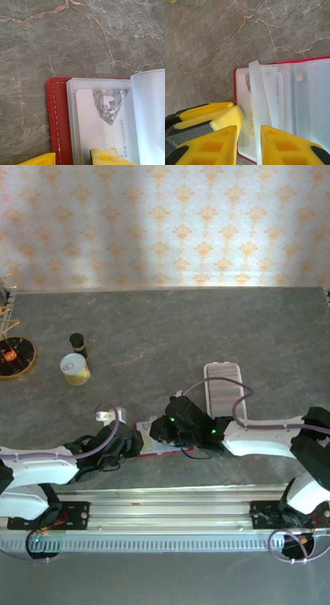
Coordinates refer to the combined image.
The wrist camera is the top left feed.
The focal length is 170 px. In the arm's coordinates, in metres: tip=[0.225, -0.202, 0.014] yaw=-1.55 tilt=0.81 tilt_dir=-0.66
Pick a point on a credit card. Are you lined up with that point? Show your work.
Credit card: at (103, 122)
Spot straight below the gripper: (74, 159)
Offset right in the image ≈ 0.018 m
Offset up in the image ≈ 0.021 m
Image right, in the arm's axes = (cos(yaw), sin(yaw)) = (cos(-1.55), sin(-1.55)) = (0.021, -1.000)
Image up, in the arm's axes = (-sin(yaw), cos(yaw)) = (1.000, 0.021)
Move = offset right × image right + offset up × image up = 0.018 × (0.021, -1.000) + 0.021 × (1.000, 0.021) = (0.021, -0.018) m
Goal = tip + move = (0.225, -0.202) + (0.021, -0.018) = (0.246, -0.220) m
Distance to move = √(0.021² + (-0.018)²) = 0.028 m
Lined up (within 0.02 m)? 0.028 ≥ 0.02, so no
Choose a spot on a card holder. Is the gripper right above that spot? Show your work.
Card holder: at (54, 122)
Spot straight below the gripper: (74, 159)
Offset right in the image ≈ -0.011 m
Offset up in the image ≈ 0.021 m
Image right, in the arm's axes = (cos(yaw), sin(yaw)) = (cos(-1.55), sin(-1.55)) = (0.021, -1.000)
Image up, in the arm's axes = (-sin(yaw), cos(yaw)) = (1.000, 0.021)
Move = offset right × image right + offset up × image up = -0.011 × (0.021, -1.000) + 0.021 × (1.000, 0.021) = (0.021, 0.011) m
Goal = tip + move = (0.225, -0.202) + (0.021, 0.011) = (0.246, -0.191) m
Distance to move = √(0.021² + 0.011²) = 0.024 m
Lined up (within 0.02 m)? 0.024 ≥ 0.02, so no
